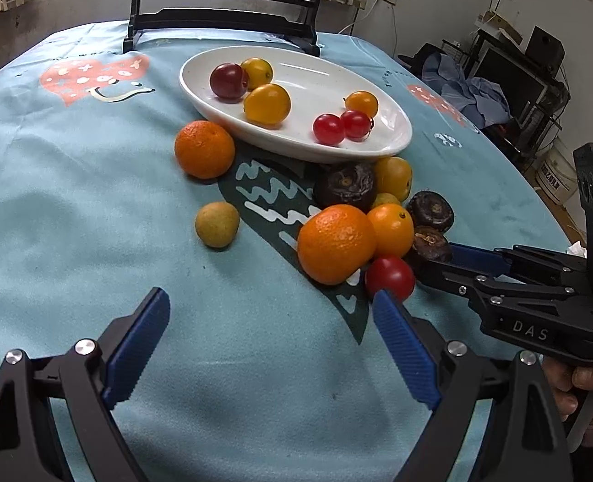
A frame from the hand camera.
> Please tell me the depth of pixel (393, 35) as seen from the camera.
A. 2347 mm B. 1071 mm C. 488 mm D. 223 mm
B. 1071 mm
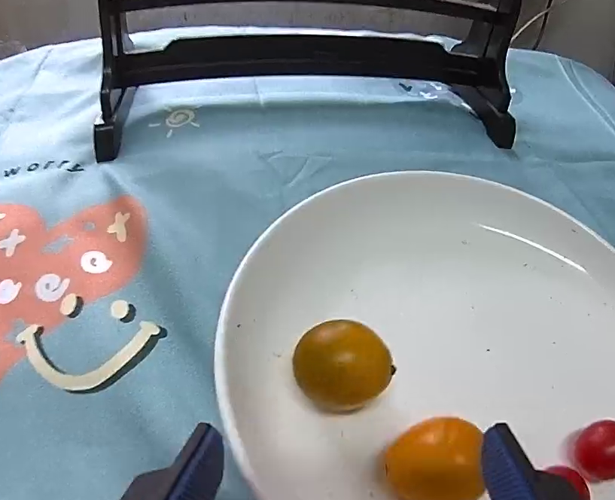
> Please tell me the depth of pixel (590, 438) as seen from the camera.
A. 379 mm B. 166 mm C. 110 mm D. 251 mm
B. 166 mm
